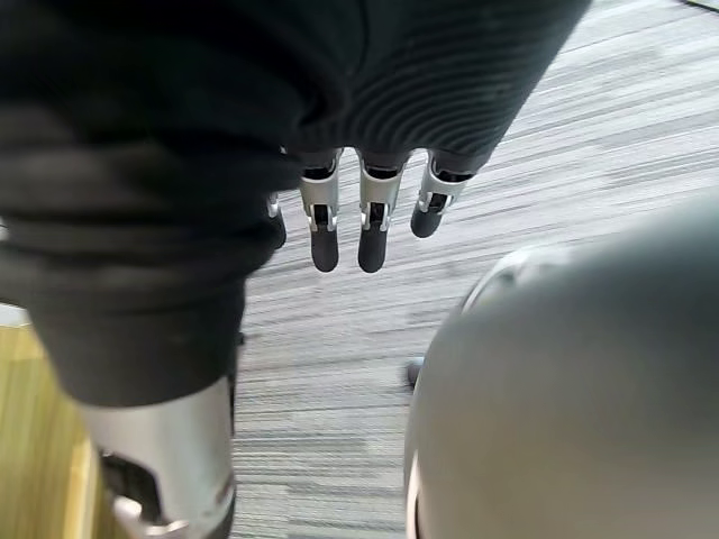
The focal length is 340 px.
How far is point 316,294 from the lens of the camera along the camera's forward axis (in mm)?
689

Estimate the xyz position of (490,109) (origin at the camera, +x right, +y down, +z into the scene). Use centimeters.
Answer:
(2.7, -3.3, 6.6)

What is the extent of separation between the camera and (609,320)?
0.125 metres

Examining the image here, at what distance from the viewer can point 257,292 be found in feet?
2.444

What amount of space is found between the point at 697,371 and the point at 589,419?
0.98 inches

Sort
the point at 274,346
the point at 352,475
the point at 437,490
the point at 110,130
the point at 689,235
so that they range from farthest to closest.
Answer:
the point at 274,346 > the point at 352,475 > the point at 689,235 > the point at 437,490 > the point at 110,130

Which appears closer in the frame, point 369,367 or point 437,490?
point 437,490

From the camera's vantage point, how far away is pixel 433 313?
59.1 cm

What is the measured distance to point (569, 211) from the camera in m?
0.552

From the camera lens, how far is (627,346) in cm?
8.1

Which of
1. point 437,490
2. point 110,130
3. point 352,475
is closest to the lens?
point 110,130

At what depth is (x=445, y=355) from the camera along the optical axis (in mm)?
155

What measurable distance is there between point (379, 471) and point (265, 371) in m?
0.286

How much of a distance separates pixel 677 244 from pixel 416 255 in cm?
48.8

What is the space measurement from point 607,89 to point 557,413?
0.729m

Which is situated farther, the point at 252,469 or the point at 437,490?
the point at 252,469

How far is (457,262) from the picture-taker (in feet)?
1.965

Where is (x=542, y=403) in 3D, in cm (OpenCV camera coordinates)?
(4.7, 3.0, 8.4)

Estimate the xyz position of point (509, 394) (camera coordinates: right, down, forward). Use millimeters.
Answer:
(43, 31, 92)

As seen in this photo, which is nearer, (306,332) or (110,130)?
(110,130)

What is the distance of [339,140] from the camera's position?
7.1 cm

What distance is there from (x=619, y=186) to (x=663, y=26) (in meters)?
0.319
